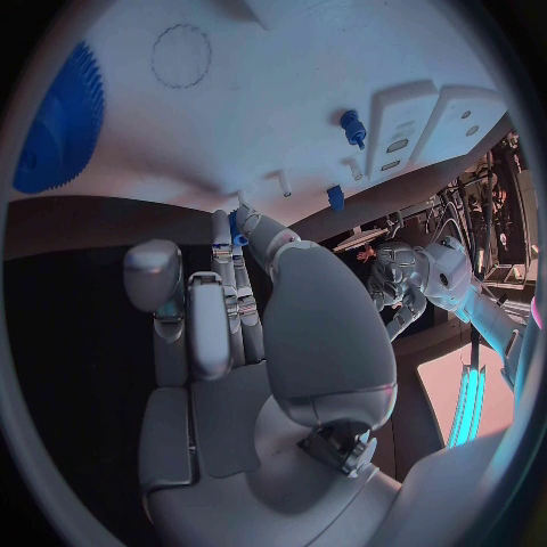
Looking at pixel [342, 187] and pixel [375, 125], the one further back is pixel [342, 187].
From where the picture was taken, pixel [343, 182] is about 17.3 centimeters away.
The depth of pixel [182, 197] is 11.1 centimeters.
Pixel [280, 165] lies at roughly 11.8 centimeters from the camera.
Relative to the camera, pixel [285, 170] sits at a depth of 12.6 centimeters.
